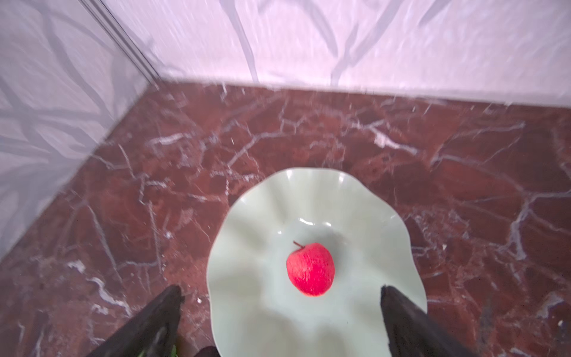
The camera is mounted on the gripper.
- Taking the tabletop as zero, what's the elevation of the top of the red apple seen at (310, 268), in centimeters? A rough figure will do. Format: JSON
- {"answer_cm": 6}
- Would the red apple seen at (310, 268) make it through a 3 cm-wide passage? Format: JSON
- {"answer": false}
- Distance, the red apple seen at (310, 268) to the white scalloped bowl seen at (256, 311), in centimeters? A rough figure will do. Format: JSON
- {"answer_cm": 9}
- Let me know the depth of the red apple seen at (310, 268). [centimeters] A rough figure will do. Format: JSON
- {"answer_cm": 22}
